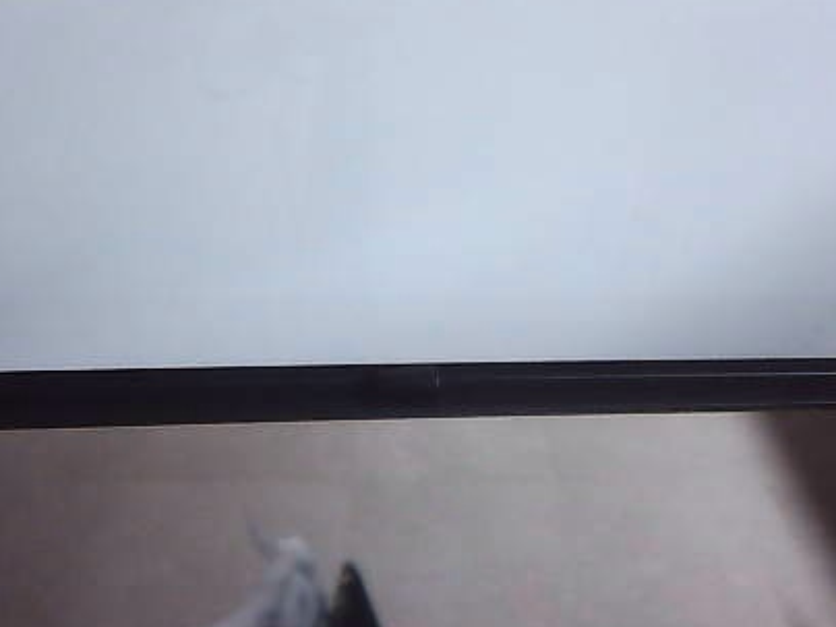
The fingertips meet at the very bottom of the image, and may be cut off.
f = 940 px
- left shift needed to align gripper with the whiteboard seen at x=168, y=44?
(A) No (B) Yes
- (B)
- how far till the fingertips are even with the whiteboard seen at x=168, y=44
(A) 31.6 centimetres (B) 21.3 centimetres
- (A)
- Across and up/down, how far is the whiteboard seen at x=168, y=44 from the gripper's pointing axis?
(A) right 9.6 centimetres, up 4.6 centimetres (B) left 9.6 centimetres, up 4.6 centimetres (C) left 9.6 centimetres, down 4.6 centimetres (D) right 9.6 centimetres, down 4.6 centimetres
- (C)
